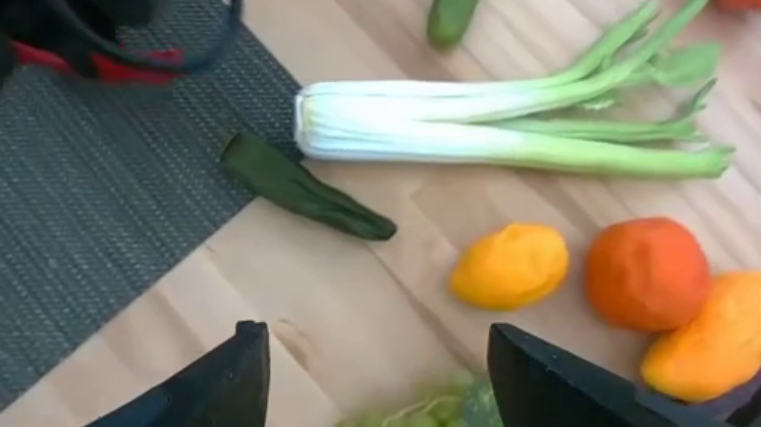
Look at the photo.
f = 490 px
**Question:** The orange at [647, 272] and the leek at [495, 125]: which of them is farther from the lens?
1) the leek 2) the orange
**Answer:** 1

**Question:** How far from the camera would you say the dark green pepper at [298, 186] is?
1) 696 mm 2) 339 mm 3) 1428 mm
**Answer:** 2

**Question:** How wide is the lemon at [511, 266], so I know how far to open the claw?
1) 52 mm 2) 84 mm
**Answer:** 1

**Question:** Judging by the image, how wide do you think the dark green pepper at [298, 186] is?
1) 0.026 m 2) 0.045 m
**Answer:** 1

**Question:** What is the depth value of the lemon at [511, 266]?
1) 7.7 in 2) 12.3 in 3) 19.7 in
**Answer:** 2

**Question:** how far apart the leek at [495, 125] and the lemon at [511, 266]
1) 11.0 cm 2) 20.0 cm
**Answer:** 1

